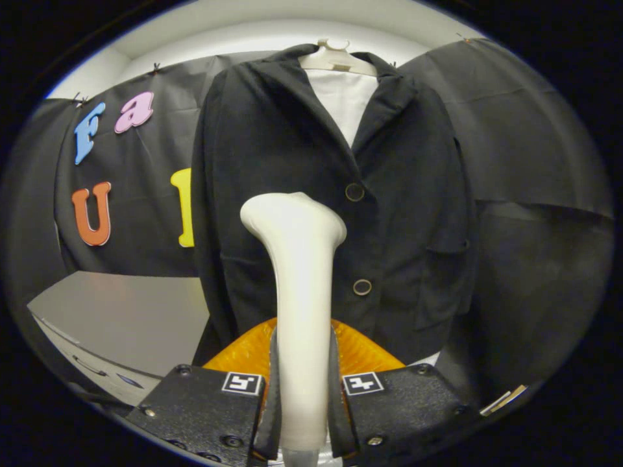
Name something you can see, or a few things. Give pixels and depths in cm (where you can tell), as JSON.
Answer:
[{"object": "black jacket", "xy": [393, 229], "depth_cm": 23.9}, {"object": "garment steamer", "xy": [299, 292]}, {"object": "grey worktop", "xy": [127, 318]}]

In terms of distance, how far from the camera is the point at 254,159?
0.705 feet

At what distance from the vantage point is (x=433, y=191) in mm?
236

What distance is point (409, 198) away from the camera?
238 millimetres

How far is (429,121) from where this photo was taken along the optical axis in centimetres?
23.0

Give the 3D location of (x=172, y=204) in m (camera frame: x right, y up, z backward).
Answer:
(-0.497, 0.122, -0.621)

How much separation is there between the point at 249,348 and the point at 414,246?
22.6 cm

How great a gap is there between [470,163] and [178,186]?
939 millimetres

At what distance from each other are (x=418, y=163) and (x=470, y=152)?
0.41 m

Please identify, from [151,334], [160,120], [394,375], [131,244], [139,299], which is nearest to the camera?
[394,375]

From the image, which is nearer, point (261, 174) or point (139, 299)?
point (261, 174)

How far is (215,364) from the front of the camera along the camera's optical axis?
74 millimetres

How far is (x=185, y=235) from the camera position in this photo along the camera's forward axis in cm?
65.1

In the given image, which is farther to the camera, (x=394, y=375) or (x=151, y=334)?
(x=151, y=334)

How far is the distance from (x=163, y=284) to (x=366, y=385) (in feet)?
1.59

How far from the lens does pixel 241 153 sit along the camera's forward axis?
21.5 cm

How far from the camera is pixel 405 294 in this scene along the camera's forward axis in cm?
24.3

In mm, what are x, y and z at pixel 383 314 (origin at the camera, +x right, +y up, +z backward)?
(96, -122, -245)
